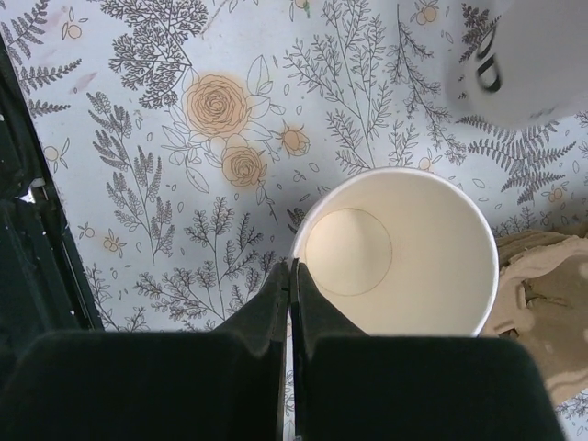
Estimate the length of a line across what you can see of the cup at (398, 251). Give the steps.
True size ≈ 8.2 cm
Opposite edges: (292, 250), (496, 252)
Apparent size = √((496 - 292)² + (252 - 250)²) = 204 px
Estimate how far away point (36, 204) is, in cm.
22.1
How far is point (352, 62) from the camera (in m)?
0.25
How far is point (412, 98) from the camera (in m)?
0.26
